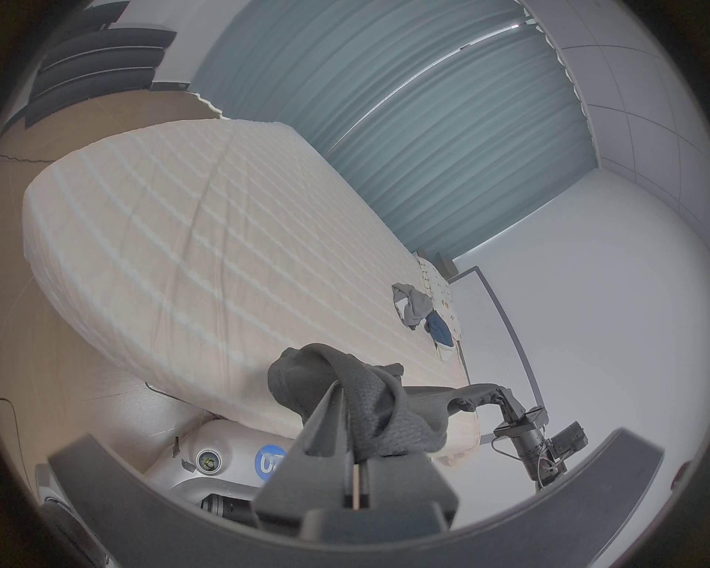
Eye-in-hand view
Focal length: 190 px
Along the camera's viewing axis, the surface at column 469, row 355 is 1.257 m out.
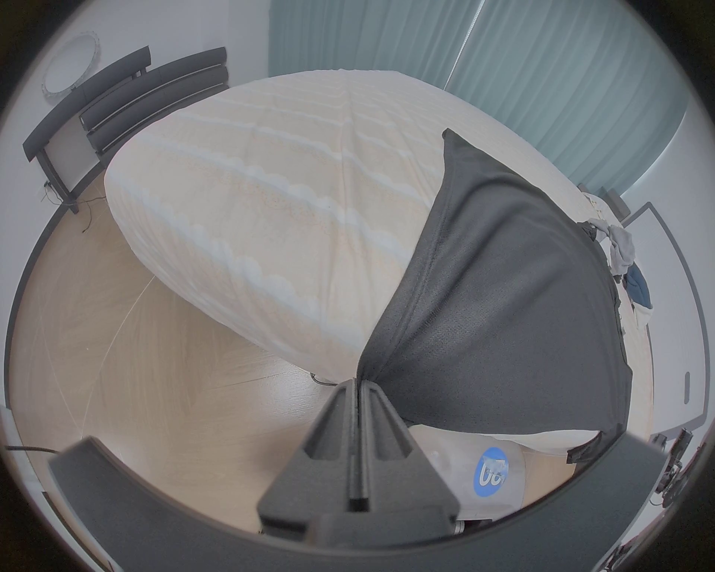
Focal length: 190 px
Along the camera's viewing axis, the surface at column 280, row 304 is 0.120 m out.
